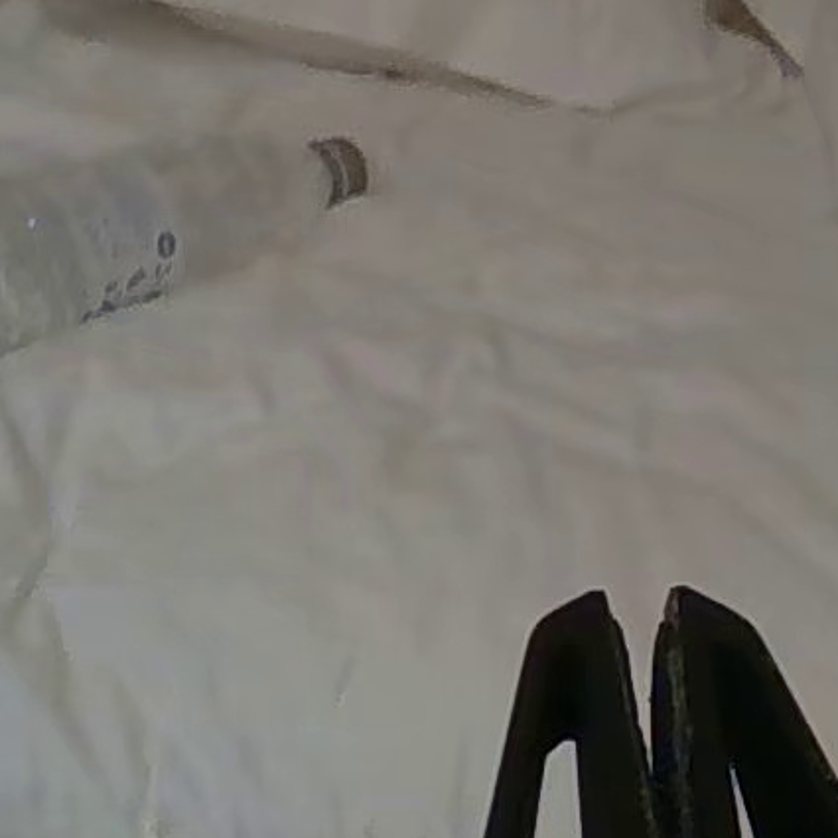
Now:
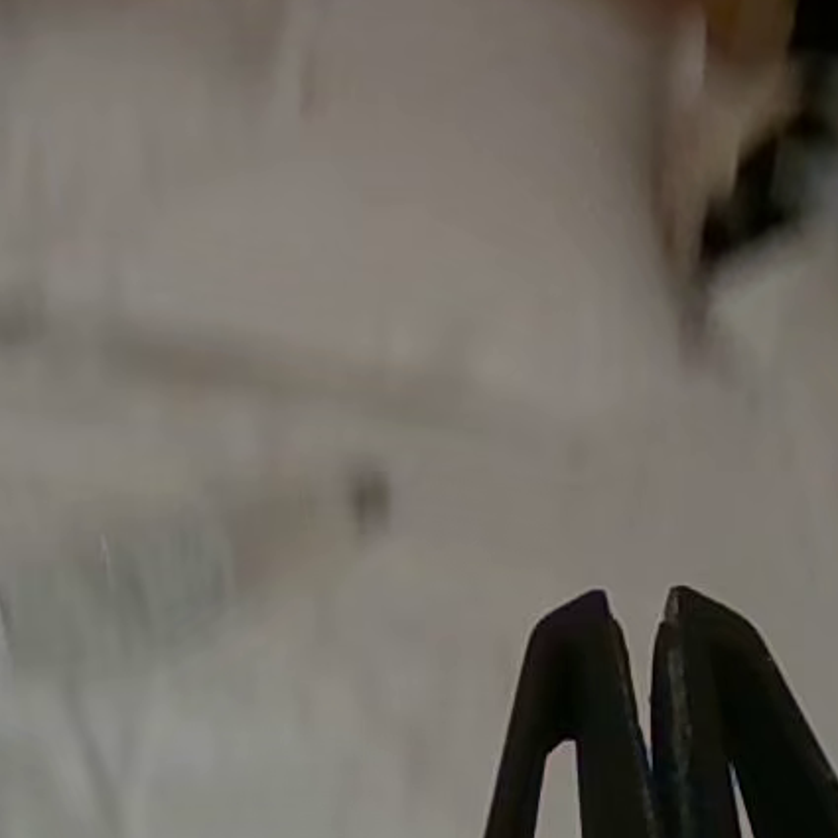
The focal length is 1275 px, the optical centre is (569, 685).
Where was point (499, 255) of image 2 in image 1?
out of view
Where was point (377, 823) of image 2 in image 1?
[349, 512]
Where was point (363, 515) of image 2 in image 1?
[335, 186]
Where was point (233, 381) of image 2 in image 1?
[185, 43]
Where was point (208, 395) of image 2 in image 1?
[155, 58]
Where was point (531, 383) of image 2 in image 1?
[531, 54]
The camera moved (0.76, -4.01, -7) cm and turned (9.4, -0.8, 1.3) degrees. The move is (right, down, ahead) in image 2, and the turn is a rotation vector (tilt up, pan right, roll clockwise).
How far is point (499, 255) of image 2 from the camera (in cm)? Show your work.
Same point in image 1: out of view, so can't triangulate
Depth by eye ≈ 89.1 cm
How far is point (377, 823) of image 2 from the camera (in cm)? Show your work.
Same point in image 1: (349, 512)
Lens distortion: small
Corrected for the turn = (349, 512) rotated by (-9.4, 0.8, -1.3) degrees = (368, 727)
Parallax in y = 727 - 823 = -96 px
Pixels from centre = 727 - 685 = 42 px
Depth = (focal length · move down - pixels from centre · move ahead) / parallax = (1275 · (-4.01) - 42 · (-7)) / (-96) = (-5112.75 - (-294)) / (-96) = -4818.75 / (-96) = 50.2 cm
